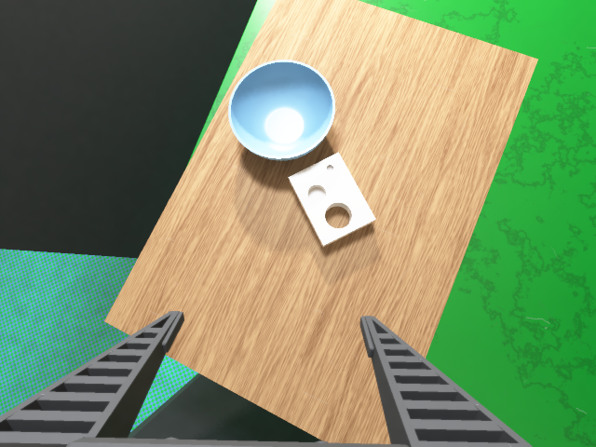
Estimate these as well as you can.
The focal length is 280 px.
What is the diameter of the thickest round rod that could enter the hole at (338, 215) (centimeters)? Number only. 3.4
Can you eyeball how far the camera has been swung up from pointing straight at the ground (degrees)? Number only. 10
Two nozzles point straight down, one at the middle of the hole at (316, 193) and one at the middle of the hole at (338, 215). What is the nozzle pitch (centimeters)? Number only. 3.9
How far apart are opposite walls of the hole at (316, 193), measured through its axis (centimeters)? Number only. 2.3
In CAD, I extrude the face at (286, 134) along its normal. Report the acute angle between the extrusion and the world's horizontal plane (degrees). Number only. 90
